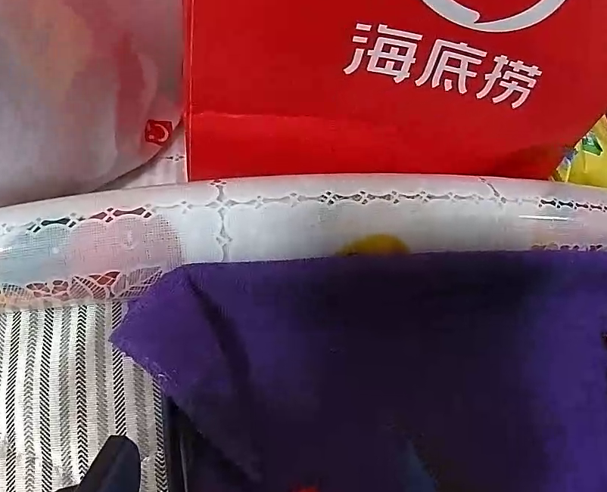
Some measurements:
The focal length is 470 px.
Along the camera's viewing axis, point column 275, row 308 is 18 cm out.
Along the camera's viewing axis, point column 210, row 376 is 15 cm out.
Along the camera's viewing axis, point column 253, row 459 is 15 cm out.
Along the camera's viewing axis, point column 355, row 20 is 17 cm out.
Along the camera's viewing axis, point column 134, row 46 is 22 cm out.
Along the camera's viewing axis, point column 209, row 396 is 15 cm out.
